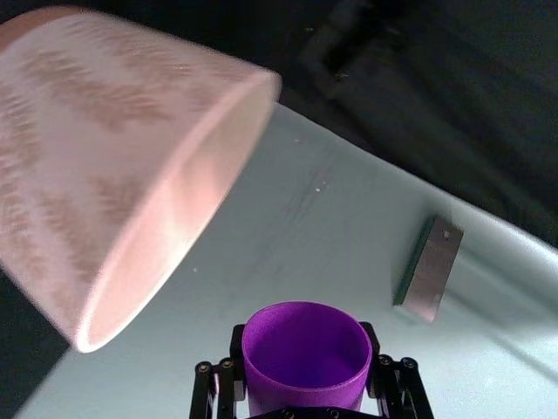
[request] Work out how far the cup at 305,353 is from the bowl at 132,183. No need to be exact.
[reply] I'd say 5 in.
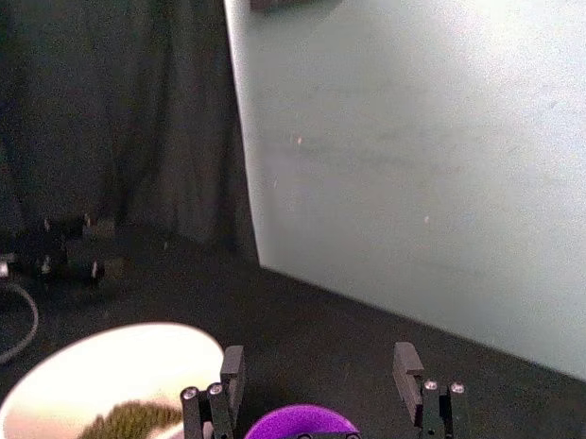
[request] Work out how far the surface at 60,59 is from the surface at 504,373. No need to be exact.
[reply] I'd say 35 in.
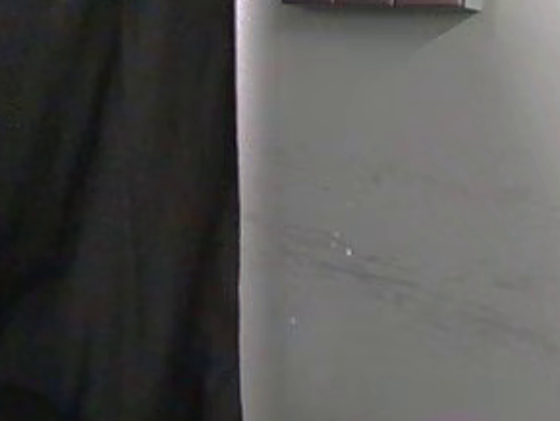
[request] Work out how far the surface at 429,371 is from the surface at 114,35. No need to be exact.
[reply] I'd say 22 in.
